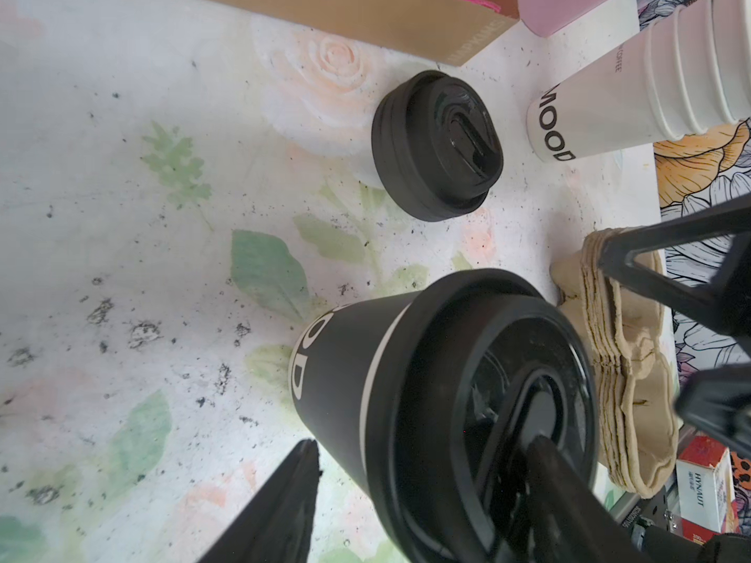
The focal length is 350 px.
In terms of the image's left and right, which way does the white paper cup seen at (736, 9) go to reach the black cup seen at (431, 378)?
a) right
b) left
b)
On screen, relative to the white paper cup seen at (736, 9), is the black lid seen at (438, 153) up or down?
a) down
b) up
a)
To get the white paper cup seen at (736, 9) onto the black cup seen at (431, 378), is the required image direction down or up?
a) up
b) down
b)
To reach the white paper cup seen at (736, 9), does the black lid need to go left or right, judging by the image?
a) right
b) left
a)
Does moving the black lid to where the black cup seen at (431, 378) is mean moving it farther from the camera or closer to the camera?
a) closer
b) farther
a)
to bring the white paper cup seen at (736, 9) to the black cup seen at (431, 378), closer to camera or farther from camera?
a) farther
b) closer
b)
